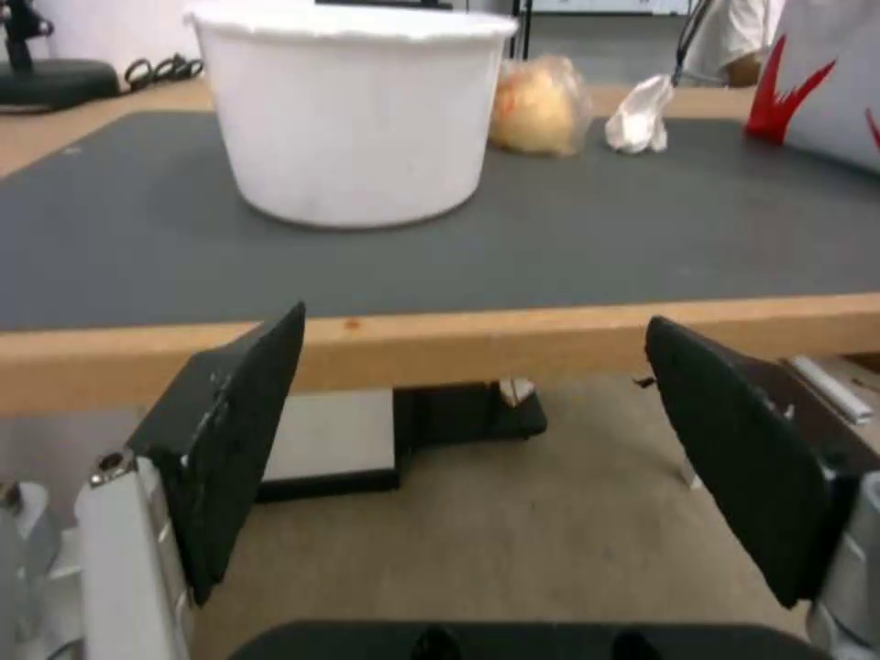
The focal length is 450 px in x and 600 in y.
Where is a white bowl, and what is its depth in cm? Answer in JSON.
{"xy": [353, 108], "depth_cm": 25.3}
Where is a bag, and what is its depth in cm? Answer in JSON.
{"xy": [817, 97], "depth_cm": 45.5}
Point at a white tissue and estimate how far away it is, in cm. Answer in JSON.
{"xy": [637, 129], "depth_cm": 44.7}
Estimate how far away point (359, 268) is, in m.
0.264
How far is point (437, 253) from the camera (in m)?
0.281
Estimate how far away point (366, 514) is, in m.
1.102
